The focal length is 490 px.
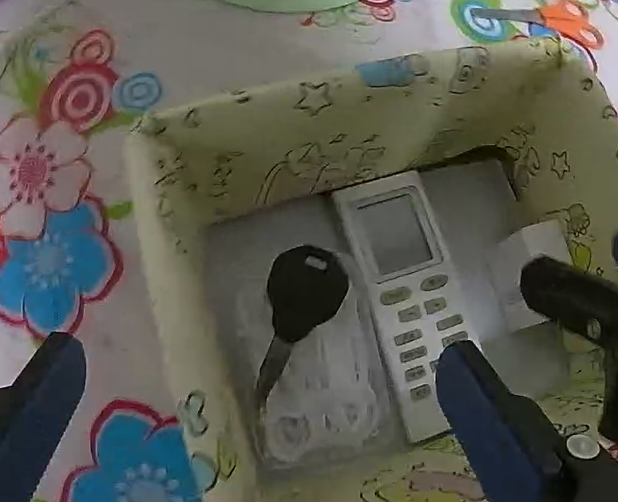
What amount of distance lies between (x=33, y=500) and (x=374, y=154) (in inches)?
9.11

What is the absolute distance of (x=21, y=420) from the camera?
78 millimetres

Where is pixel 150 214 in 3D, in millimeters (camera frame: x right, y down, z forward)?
(-47, -11, 140)

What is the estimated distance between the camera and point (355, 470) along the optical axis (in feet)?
0.63

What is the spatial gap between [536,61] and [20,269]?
0.868 feet

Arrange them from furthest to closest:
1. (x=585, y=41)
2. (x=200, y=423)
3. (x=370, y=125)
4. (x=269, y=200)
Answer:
(x=585, y=41) > (x=269, y=200) > (x=370, y=125) > (x=200, y=423)

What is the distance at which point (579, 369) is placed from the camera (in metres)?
0.23

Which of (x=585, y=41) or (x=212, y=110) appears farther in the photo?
(x=585, y=41)

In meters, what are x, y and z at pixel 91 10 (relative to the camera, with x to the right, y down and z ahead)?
(-0.142, -0.158, 0.273)

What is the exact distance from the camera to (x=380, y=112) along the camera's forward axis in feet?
0.59

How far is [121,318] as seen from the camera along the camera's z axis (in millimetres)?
222

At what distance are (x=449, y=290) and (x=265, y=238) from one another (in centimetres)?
8.9

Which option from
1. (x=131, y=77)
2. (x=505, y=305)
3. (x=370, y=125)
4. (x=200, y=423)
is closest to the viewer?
(x=200, y=423)

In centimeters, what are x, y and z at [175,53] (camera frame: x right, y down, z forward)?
(-7.9, -11.8, 26.9)

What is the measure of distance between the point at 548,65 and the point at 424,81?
6.7 centimetres

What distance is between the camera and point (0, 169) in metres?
0.23

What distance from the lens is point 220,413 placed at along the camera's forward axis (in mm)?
134

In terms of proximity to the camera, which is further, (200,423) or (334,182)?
(334,182)

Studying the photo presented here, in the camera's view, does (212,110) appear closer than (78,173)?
Yes

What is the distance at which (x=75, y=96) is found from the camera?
0.828 feet

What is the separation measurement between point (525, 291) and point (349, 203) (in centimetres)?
9.6

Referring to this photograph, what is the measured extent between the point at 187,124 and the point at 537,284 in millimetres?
127

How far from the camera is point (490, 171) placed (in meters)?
0.26
